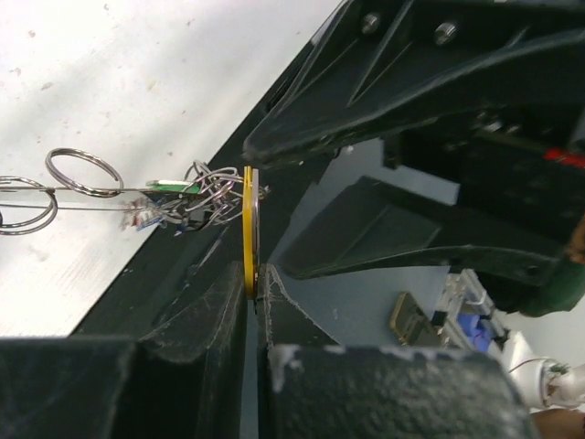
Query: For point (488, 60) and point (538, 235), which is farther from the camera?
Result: Point (538, 235).
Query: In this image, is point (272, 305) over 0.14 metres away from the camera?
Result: No.
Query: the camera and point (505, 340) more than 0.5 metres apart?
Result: Yes.
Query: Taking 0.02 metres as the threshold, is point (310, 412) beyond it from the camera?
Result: Yes.
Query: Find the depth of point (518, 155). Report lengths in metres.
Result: 0.167 metres.
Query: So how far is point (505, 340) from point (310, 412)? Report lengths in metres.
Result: 1.049 metres.
